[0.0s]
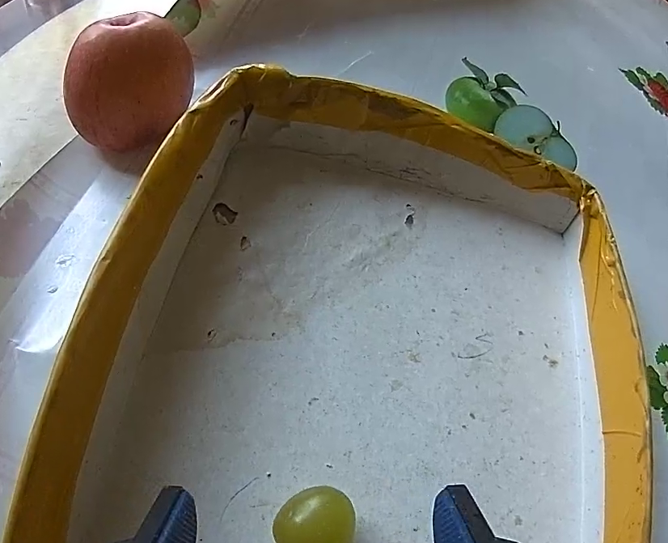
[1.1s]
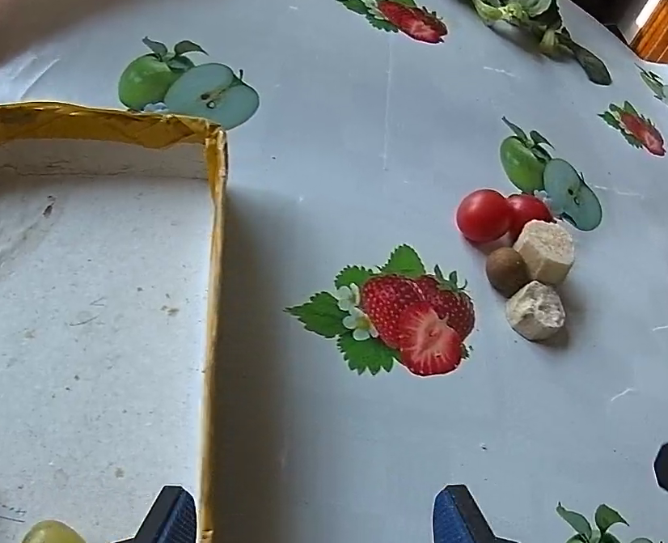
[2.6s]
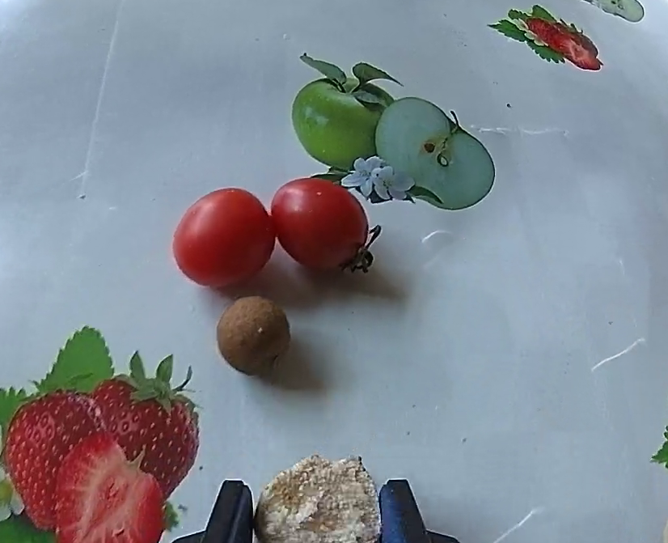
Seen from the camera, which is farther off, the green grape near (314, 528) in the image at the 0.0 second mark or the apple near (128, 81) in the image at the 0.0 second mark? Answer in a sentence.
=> Out of the green grape near (314, 528) in the image at the 0.0 second mark and the apple near (128, 81) in the image at the 0.0 second mark, the one further from the camera is the apple.
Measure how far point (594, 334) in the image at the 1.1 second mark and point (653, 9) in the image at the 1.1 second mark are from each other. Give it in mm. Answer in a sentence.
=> The estimated distance from point (653, 9) in the image at the 1.1 second mark to point (594, 334) in the image at the 1.1 second mark is 2352 mm.
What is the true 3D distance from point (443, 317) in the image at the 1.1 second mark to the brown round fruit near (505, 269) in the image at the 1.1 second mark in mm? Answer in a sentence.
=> Point (443, 317) in the image at the 1.1 second mark and the brown round fruit near (505, 269) in the image at the 1.1 second mark sit about 45 mm from each other.
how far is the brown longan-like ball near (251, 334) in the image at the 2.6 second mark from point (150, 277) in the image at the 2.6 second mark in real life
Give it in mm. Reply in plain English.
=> Straight-line distance, point (150, 277) in the image at the 2.6 second mark to the brown longan-like ball near (251, 334) in the image at the 2.6 second mark: 48 mm.
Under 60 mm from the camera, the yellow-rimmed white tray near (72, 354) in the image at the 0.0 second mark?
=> No.
